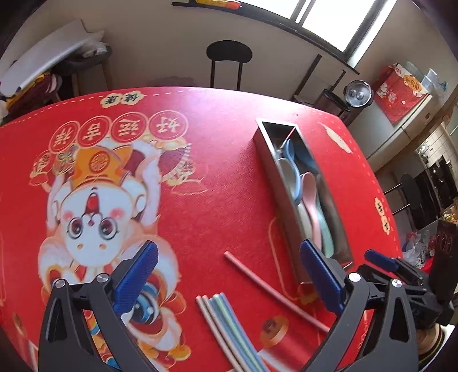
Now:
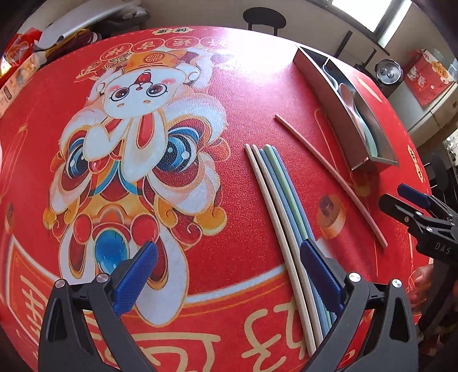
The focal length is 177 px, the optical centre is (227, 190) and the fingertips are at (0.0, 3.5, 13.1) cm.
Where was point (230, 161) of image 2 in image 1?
[186, 311]
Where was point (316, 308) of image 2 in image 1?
out of view
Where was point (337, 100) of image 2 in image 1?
[291, 211]
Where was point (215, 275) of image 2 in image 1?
out of view
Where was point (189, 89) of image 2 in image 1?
[138, 228]
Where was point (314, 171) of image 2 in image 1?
[260, 302]
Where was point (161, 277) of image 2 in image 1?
out of view
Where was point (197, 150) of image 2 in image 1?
[159, 305]
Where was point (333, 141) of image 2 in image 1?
[284, 256]
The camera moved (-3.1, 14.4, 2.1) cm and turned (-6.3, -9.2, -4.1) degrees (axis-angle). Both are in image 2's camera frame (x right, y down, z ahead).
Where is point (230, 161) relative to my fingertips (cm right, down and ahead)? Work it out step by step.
Same point in image 1: (186, 311)
Lens distortion: too large to triangulate
Depth ≈ 16.1 cm
Right of the camera = (x − centre x) × depth / focal length = (230 − 227) × 16.1 / 177 = 0.3 cm
Down from the camera = (y − centre y) × depth / focal length = (161 − 190) × 16.1 / 177 = -2.6 cm
From the fingertips = (right, down, depth) − fingertips = (0.3, -2.6, 16.1) − (0.0, 3.5, 13.1) = (0.3, -6.1, 3.0) cm
Between the fingers? no
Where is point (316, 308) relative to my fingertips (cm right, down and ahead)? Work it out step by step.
Same point in image 1: out of view, so can't triangulate
Depth ≈ 11.6 cm
Right of the camera ≈ 7.8 cm
Down from the camera ≈ 10.4 cm
From the fingertips = (right, down, depth) − fingertips = (7.8, 10.4, 11.6) − (0.0, 3.5, 13.1) = (7.8, 6.9, -1.5) cm
Between the fingers? no
